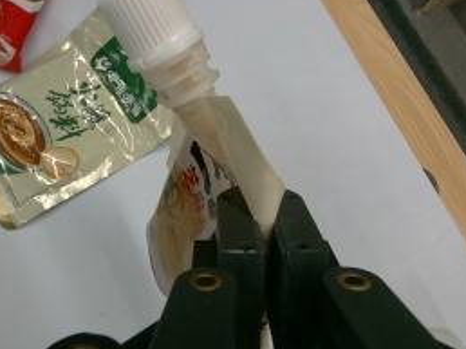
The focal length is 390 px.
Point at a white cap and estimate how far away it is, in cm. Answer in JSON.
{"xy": [156, 33], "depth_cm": 9.0}
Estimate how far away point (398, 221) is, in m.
0.389
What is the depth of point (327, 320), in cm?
6.9
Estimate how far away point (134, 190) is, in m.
0.333
